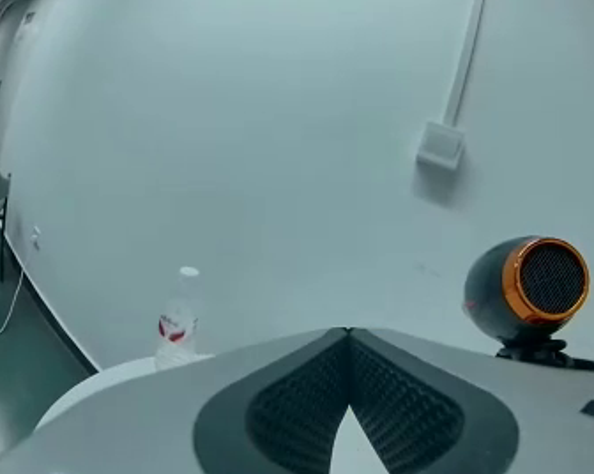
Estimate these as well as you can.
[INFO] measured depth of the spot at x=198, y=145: 29.5 inches
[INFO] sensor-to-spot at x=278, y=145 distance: 25.6 inches
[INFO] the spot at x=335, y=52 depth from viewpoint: 22.3 inches
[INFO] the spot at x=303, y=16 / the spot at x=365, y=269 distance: 27.3 inches
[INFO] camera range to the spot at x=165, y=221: 32.4 inches
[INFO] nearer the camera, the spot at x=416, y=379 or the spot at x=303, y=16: The spot at x=416, y=379
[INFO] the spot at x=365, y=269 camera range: 23.5 inches
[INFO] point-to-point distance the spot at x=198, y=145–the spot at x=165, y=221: 10.2 inches
